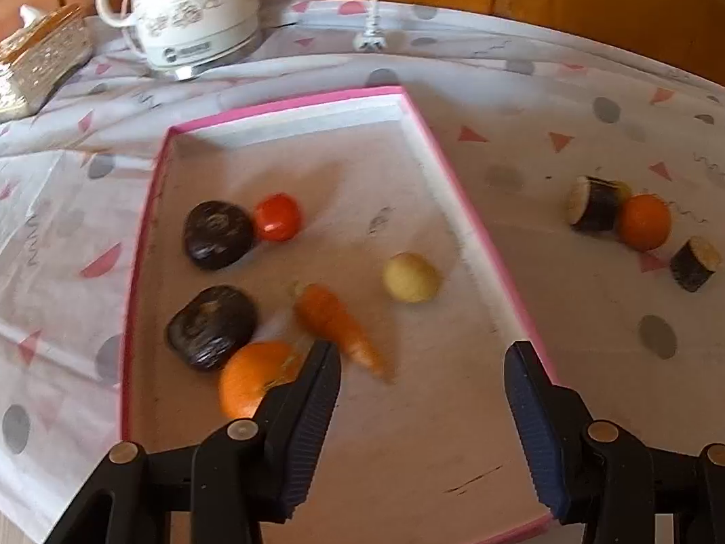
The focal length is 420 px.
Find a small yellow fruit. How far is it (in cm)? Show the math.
Location: (410, 280)
Edge pixels: (389, 259), (430, 299)
Apparent size = √((430 - 389)² + (299 - 259)²) = 57 px
Real size ≈ 2.9 cm
Distance = focal length · real size / apparent size = 420 · 2.9 / 57 = 21.4 cm
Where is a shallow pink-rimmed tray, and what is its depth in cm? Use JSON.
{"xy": [422, 475], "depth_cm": 16.2}
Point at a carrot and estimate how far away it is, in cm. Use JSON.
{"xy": [323, 317], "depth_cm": 19.2}
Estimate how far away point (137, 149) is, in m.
0.295
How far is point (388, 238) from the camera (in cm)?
24.7
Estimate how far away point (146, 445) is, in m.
0.144
